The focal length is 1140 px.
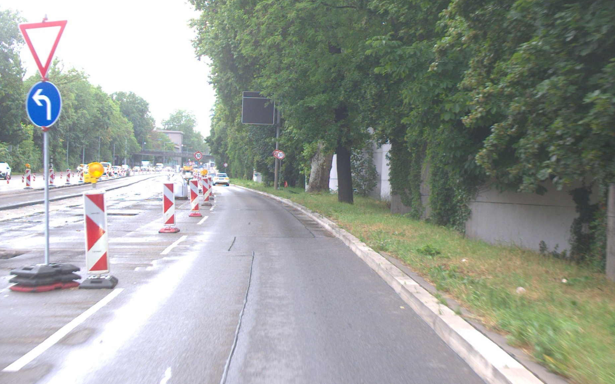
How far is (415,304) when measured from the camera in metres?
13.3

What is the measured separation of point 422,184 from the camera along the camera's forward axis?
43299mm

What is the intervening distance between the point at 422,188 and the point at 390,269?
26.8 m

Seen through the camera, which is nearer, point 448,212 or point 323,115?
point 448,212

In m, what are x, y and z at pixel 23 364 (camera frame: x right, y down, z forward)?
(-2.27, 1.37, 9.10)

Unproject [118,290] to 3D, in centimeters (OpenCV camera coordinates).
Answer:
(-248, 128, 1491)

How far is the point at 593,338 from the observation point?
367 inches

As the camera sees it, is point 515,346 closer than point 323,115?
Yes

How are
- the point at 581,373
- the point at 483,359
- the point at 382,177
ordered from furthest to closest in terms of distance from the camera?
the point at 382,177
the point at 483,359
the point at 581,373

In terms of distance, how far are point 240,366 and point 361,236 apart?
51.5 ft

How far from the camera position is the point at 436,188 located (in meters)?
38.8

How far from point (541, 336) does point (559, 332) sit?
0.21 m

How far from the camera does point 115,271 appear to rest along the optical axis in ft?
49.0

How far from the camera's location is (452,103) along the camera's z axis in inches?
986

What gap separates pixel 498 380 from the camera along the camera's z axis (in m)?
8.14

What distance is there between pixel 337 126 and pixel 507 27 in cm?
3303

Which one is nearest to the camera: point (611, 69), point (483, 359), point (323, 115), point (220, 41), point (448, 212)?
point (483, 359)

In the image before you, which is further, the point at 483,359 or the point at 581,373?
the point at 483,359

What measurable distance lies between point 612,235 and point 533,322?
9.85 m

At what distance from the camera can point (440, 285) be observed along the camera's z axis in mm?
14544

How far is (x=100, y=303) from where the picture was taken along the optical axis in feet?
43.5

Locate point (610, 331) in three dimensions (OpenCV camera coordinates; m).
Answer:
(2.65, 1.21, 9.92)

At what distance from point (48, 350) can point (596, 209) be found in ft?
53.6
